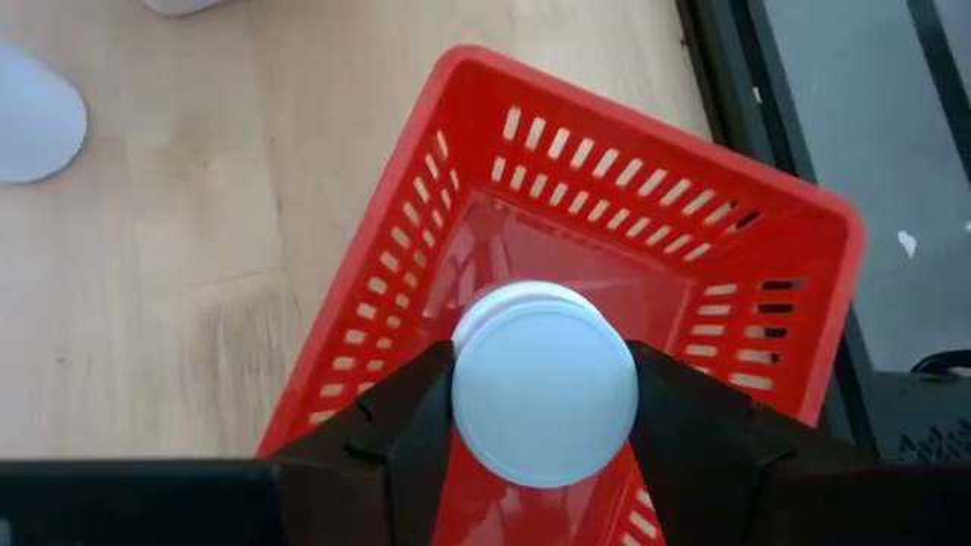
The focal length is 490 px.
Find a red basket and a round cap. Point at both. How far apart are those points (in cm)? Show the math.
Red basket: at (548, 188), depth ≈ 15.3 cm
Round cap: at (543, 379), depth ≈ 8.7 cm
Difference in the image plane ≈ 4.6 cm
Depth difference = 15.3 − 8.7 = 6.6 cm
Total distance = √(difference in the image plane² + depth difference²) = √(4.6² + 6.6²) = 8.0 cm
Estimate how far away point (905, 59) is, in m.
1.131
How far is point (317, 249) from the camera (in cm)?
16.4
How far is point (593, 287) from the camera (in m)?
0.166
